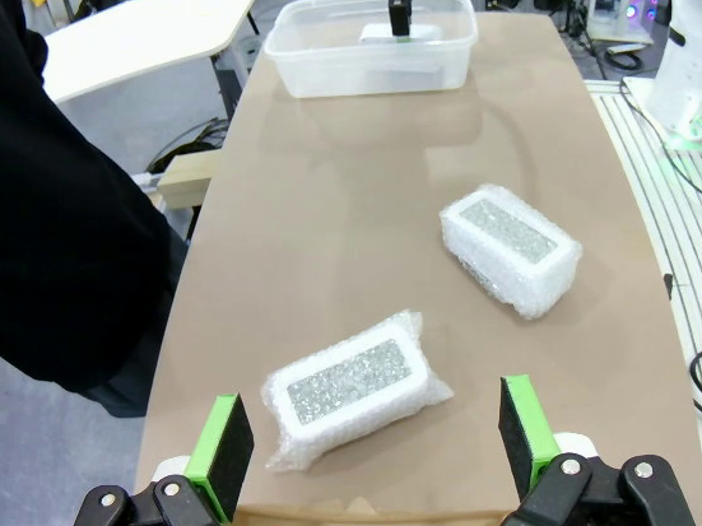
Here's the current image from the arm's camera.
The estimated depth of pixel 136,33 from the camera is 108 centimetres.
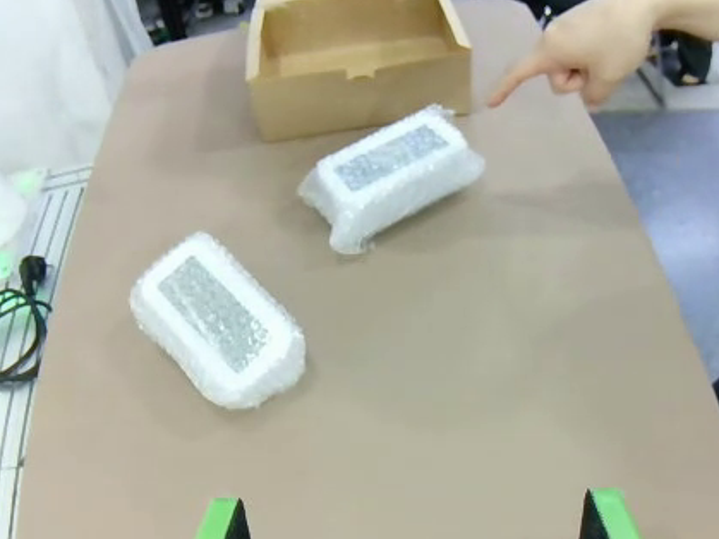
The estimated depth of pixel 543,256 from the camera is 56 centimetres.
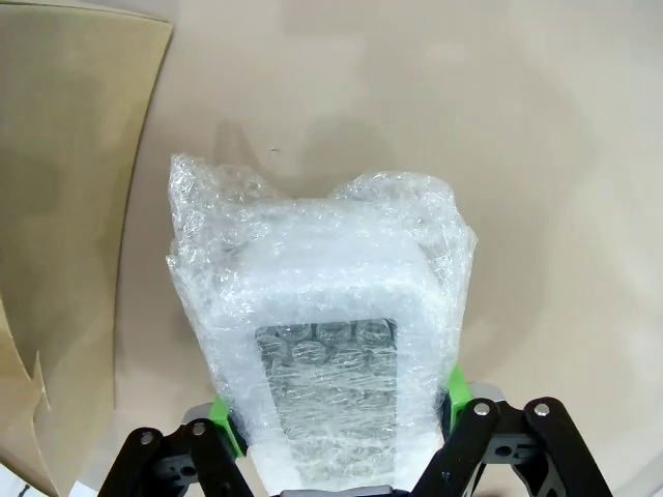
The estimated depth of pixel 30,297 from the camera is 9 centimetres.
